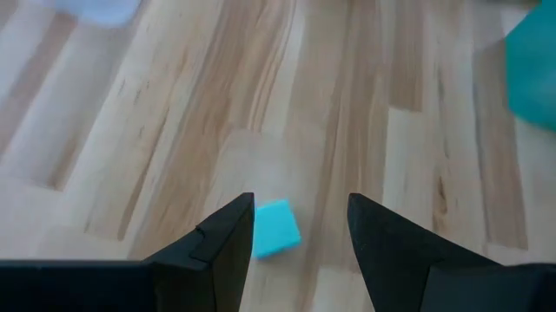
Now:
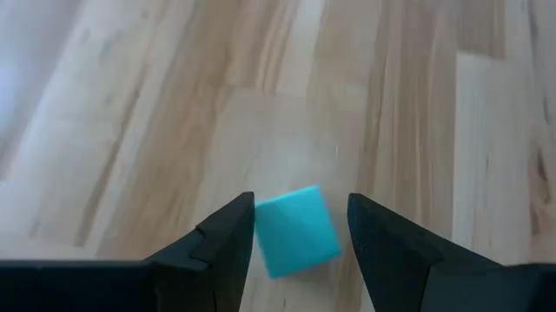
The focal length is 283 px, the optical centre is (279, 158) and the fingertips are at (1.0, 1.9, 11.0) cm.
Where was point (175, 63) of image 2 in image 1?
[190, 106]
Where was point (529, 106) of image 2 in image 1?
[435, 146]
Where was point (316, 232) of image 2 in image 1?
[287, 229]
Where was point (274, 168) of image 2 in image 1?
[259, 186]
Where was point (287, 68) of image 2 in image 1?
[270, 113]
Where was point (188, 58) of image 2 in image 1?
[199, 103]
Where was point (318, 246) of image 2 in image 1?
[288, 239]
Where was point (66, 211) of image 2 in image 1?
[109, 213]
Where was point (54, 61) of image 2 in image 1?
[101, 97]
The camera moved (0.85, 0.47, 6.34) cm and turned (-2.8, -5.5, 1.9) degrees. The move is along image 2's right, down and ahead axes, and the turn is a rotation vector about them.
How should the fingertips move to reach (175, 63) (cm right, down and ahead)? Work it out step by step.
In image 1: (190, 106)
Lens distortion: small
Without the rotation = (190, 106) rotated by (2.8, 5.5, -1.9) degrees = (216, 96)
Shift in x = 216 - 175 = 41 px
Pixels from centre = 216 - 279 = -63 px
Depth = (focal length · move right - pixels from centre · move ahead) / shift = (283 · 0.85 - (-63) · 6.34) / 41 = (240.55 - (-399.42)) / 41 = 639.97 / 41 = 15.6 cm
Right of the camera = (x - centre x) · depth / focal length = (175 - 279) · 15.6 / 283 = -5.7 cm
Down from the camera = (y - centre y) · depth / focal length = (63 - 158) · 15.6 / 283 = -5.2 cm
Offset = (right, down, depth) - fingertips = (-5.7, -5.2, 15.6) - (1.0, 1.9, 11.0) = (-6.7, -7.1, 4.6) cm
Between the fingers? no
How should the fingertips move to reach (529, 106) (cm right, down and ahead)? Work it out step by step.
In image 1: (435, 146)
Lens distortion: small
Without the rotation = (435, 146) rotated by (2.8, 5.5, -1.9) degrees = (472, 125)
Shift in x = 472 - 529 = -57 px
Pixels from centre = 472 - 279 = 193 px
Depth = (focal length · move right - pixels from centre · move ahead) / shift = (283 · 0.85 - 193 · 6.34) / (-57) = (240.55 - 1223.62) / (-57) = -983.07 / (-57) = 17.2 cm
Right of the camera ≈ 15.4 cm
Down from the camera ≈ -3.2 cm
Offset = (right, down, depth) - fingertips = (15.4, -3.2, 17.2) - (1.0, 1.9, 11.0) = (14.4, -5.1, 6.2) cm
Between the fingers? no
